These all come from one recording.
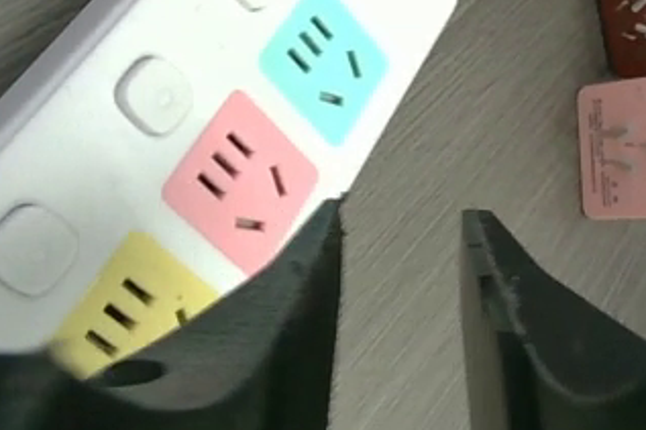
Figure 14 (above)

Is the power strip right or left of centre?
Left
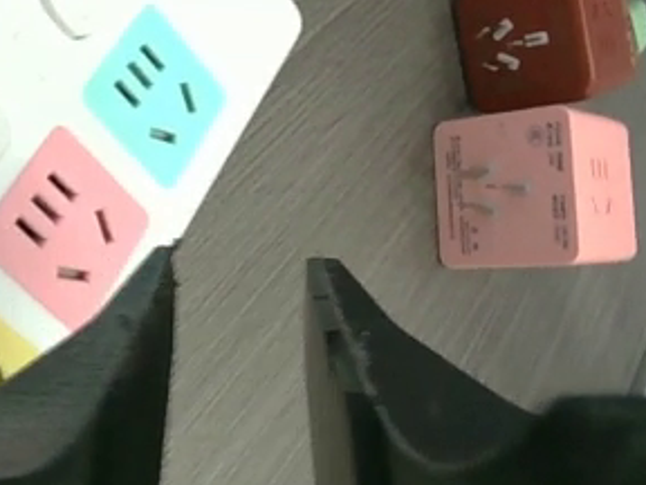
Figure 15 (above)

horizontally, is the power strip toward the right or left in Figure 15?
Left
